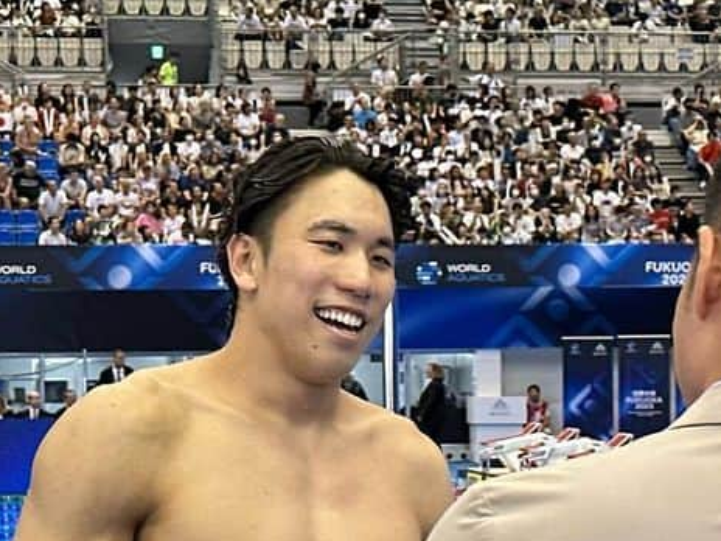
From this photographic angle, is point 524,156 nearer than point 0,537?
No

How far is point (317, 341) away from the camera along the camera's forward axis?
222 centimetres

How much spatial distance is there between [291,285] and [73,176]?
19.1 meters

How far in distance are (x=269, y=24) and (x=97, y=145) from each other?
4.77 meters

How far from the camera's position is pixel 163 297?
1988 centimetres

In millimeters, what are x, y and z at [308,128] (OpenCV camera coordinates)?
(-675, -1832, 23739)

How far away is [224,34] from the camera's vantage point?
25.2m

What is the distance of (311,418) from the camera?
2.33 m

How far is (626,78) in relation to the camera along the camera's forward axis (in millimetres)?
25148

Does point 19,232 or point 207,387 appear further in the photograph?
point 19,232

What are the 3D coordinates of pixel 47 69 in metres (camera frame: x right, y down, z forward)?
(-4.18, -2.68, 24.50)

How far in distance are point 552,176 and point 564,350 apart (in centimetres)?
211

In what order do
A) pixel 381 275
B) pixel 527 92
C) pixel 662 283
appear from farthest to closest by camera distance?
pixel 527 92
pixel 662 283
pixel 381 275

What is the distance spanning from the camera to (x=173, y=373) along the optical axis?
2271 millimetres

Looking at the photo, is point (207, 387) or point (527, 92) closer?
point (207, 387)

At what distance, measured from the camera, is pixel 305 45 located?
24.9m

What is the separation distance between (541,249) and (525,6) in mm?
8504

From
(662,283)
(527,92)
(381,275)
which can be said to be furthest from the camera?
(527,92)

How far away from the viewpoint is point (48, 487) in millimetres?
2058

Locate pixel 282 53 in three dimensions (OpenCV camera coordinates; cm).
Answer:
(-106, -292, 2490)

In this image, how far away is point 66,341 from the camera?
20022mm

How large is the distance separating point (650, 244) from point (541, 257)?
47.4 inches

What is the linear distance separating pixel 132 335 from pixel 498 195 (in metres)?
4.68
